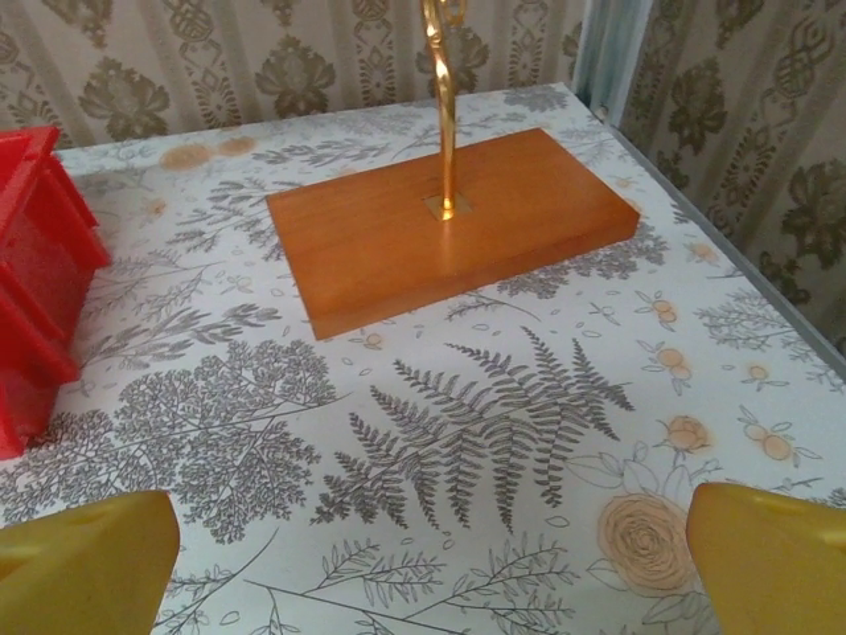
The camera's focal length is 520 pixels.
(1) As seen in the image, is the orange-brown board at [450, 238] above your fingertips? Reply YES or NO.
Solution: YES
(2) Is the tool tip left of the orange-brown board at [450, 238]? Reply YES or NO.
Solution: YES
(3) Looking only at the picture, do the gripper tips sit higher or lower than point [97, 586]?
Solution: higher
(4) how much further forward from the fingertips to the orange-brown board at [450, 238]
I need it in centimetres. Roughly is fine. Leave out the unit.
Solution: 23
